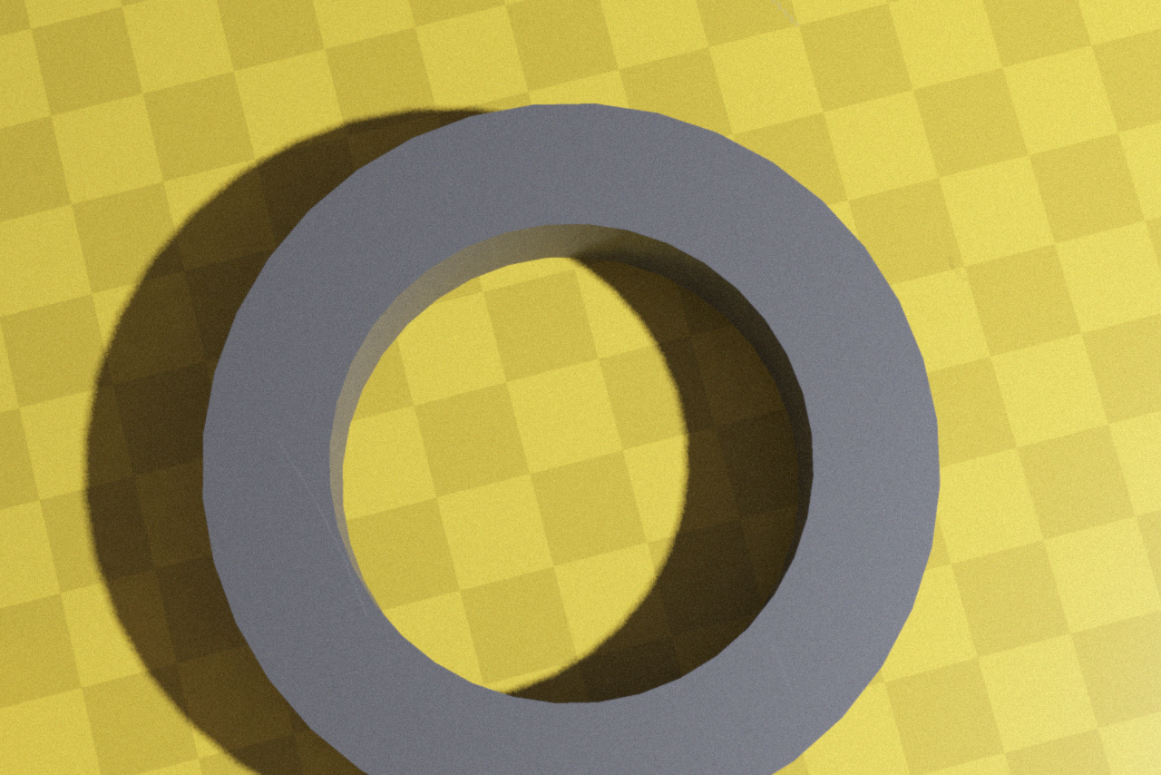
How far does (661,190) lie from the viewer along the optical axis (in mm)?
398

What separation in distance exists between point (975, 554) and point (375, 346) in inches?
4.13

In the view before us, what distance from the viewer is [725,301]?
0.410 meters

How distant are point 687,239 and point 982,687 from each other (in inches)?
3.49

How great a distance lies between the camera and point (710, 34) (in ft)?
1.403

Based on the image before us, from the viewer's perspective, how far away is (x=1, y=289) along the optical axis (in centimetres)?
41.9

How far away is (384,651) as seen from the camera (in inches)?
15.18

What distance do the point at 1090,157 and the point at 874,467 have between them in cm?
7.4

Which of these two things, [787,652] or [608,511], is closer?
[787,652]

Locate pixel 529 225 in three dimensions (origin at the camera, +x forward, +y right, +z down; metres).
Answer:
(0.397, -0.008, -0.026)

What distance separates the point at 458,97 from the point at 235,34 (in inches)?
1.57

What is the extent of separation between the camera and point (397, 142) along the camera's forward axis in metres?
0.424

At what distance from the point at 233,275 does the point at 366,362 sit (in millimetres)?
31

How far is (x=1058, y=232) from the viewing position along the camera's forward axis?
422 millimetres

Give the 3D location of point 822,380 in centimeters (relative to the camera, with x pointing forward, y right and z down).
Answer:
(39.3, 3.8, -0.1)

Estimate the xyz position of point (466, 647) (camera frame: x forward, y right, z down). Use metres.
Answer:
(0.410, -0.019, 0.043)

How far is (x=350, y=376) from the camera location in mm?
397

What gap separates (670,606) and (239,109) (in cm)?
11.2

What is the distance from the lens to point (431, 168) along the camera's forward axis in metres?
0.399
